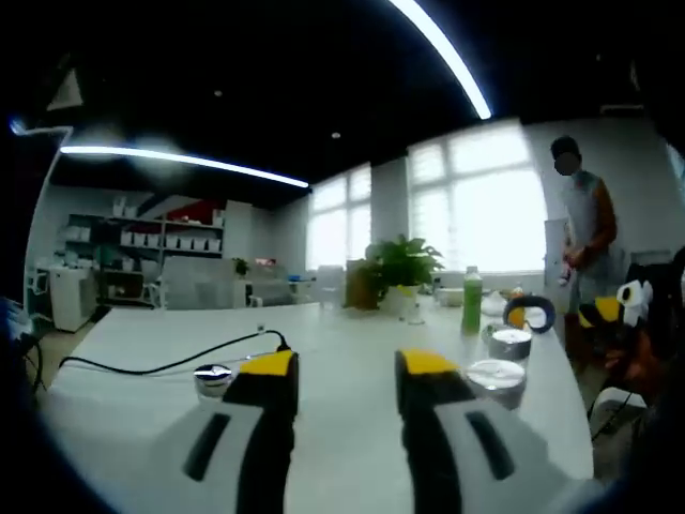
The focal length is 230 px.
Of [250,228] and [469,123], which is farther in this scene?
[250,228]

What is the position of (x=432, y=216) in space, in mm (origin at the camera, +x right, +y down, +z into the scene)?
(1060, -467, 2637)

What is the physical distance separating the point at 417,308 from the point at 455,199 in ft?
6.167

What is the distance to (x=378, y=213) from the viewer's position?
3.259m

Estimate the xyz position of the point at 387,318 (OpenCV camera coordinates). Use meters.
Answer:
(0.162, 0.263, 0.878)

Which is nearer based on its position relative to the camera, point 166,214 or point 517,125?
point 517,125

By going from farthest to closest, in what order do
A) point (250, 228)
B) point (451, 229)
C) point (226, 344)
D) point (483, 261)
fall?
point (250, 228) → point (451, 229) → point (483, 261) → point (226, 344)

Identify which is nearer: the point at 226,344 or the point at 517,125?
the point at 226,344

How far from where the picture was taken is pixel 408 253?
1.025 metres

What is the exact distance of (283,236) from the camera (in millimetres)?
5294

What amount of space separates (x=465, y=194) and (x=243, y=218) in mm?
4772

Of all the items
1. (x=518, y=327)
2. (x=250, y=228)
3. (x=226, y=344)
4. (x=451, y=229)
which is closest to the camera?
(x=226, y=344)

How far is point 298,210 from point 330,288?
4.155 m

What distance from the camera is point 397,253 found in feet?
3.295

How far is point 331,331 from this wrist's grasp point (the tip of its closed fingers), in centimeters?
60.3

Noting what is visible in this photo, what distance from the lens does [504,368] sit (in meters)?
0.128

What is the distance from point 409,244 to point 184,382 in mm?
1000

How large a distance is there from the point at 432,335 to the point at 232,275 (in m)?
1.204

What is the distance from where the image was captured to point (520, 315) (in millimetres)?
546

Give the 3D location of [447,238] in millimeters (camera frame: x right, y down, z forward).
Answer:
(1190, -190, 2482)

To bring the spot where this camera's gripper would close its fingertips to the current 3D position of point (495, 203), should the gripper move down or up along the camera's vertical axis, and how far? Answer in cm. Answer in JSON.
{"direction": "up", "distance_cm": 60.8}

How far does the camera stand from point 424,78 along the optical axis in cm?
178.8

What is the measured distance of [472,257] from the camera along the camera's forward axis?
224.8 cm

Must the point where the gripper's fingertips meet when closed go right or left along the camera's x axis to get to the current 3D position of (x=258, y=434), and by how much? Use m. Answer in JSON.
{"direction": "left", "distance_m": 0.026}

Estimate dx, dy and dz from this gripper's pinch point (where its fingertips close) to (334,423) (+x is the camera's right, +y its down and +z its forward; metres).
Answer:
(-0.015, 0.167, 0.103)

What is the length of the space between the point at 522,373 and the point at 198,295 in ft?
4.852

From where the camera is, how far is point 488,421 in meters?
0.047
